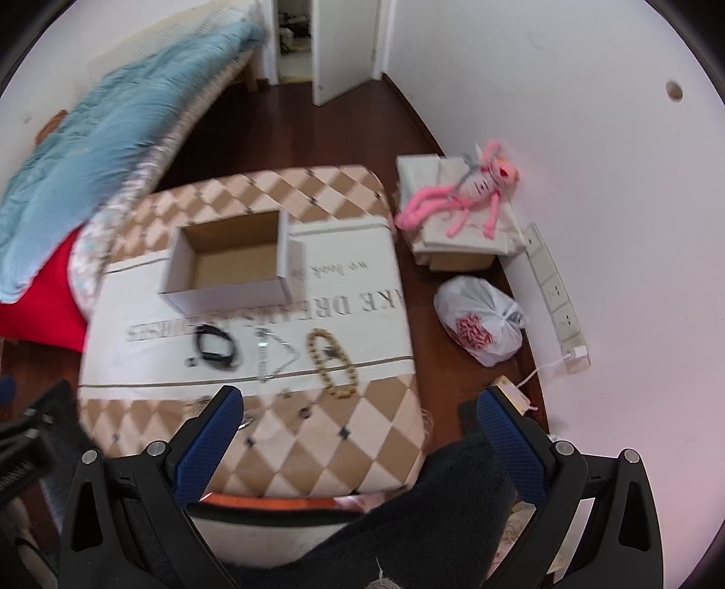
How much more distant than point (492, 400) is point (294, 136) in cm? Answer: About 119.5 cm
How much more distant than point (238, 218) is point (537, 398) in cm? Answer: About 36.2 cm
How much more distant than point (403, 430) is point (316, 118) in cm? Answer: About 105.9 cm
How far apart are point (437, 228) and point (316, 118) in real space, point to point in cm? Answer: About 119.3 cm
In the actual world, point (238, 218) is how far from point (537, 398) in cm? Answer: About 92.2 cm
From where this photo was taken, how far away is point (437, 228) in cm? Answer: About 78.8 cm
